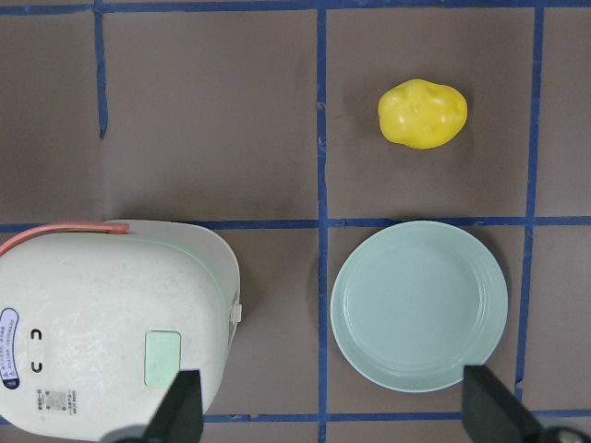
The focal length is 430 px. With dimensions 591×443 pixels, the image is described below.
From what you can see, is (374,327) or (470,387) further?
(374,327)

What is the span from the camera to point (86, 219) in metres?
0.49

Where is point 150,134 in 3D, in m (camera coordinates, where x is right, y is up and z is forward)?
(-0.169, 0.095, 0.479)

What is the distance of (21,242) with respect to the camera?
1.152 ft

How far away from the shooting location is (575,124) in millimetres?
478

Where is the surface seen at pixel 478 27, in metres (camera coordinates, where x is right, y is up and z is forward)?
(0.194, 0.210, 0.466)

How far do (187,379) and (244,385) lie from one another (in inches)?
16.10

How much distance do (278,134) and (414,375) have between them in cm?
32.1

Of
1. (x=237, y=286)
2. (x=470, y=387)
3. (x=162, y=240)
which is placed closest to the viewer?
(x=470, y=387)

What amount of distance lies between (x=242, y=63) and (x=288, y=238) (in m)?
0.20

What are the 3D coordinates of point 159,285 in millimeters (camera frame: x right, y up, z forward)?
(-105, -50, 315)

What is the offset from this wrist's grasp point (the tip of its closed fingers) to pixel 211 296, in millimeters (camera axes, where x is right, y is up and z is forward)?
(-80, 0, 171)

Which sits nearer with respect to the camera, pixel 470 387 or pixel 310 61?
pixel 470 387

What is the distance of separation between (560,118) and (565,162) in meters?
0.05

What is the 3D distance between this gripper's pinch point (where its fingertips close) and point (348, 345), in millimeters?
343

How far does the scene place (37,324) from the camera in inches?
12.40

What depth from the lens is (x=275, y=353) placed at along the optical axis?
20.13 inches

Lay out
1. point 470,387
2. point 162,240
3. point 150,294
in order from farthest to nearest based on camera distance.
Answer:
point 162,240
point 150,294
point 470,387

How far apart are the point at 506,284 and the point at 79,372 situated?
448 mm

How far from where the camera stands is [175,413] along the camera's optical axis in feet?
0.38

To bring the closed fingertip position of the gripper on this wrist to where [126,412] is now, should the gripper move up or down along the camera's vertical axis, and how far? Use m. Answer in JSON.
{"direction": "down", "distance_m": 0.087}

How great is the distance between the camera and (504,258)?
1.632ft

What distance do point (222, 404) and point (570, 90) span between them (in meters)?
0.54

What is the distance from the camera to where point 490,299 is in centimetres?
49.1

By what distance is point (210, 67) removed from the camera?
47.1 centimetres

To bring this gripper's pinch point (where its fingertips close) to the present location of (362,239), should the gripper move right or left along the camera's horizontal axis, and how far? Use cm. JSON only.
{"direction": "right", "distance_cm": 6.0}

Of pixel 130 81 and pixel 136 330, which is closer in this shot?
pixel 136 330
